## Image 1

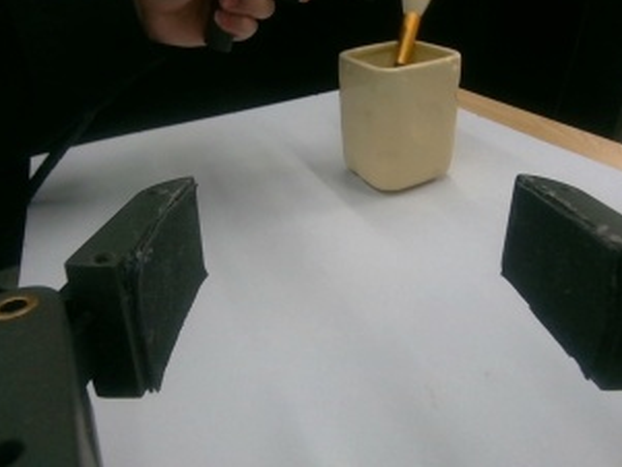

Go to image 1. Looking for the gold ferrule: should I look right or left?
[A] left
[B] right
B
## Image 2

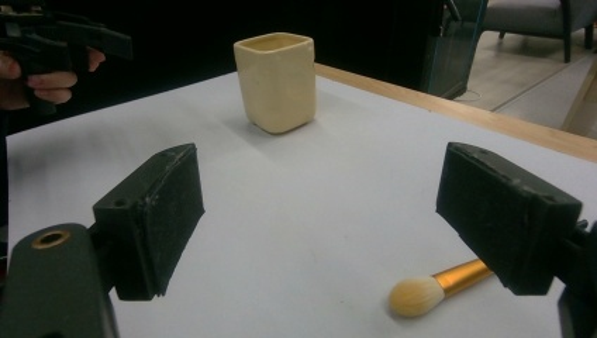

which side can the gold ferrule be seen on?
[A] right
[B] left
A
